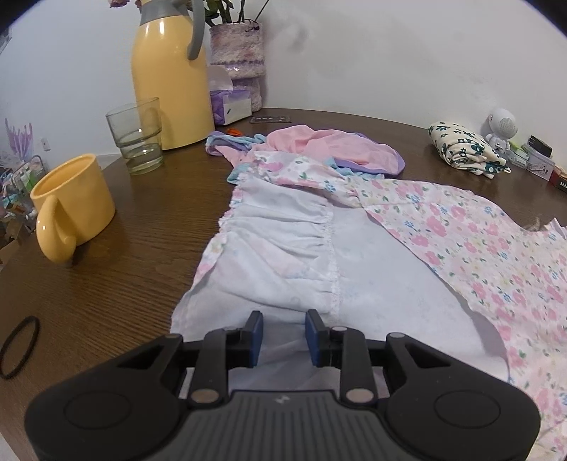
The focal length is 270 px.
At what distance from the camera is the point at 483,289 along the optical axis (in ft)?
0.59

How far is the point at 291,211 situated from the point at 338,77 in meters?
0.52

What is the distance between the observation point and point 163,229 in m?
0.25

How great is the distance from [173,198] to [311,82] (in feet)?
1.67

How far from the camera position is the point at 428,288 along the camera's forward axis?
0.19 metres

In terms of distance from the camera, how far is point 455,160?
14.03 inches

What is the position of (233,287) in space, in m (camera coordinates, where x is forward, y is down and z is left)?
(0.164, 0.020, 0.032)

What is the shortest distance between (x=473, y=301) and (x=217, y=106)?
0.53m

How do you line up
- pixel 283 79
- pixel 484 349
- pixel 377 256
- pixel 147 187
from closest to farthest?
1. pixel 484 349
2. pixel 377 256
3. pixel 147 187
4. pixel 283 79

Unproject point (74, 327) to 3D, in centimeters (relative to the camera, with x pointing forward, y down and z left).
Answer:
(16.3, 6.0, 17.5)

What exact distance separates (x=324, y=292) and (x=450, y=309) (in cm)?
10.2

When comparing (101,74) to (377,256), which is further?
(101,74)

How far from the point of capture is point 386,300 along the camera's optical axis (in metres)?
0.18

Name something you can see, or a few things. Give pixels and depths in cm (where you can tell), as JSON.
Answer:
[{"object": "floral garment", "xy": [461, 241], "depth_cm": 22.6}, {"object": "wooden table", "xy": [106, 284], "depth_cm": 19.7}, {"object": "pink garment", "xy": [319, 145], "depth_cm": 31.7}, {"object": "yellow mug", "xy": [73, 202], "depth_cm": 20.4}, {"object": "glass tumbler", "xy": [136, 137]}, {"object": "tall yellow thermos", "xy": [168, 76], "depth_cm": 32.2}]

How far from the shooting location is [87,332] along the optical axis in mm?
161

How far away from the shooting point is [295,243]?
0.21 meters

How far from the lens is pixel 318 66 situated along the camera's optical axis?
53.4 centimetres

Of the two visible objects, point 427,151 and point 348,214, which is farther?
point 427,151
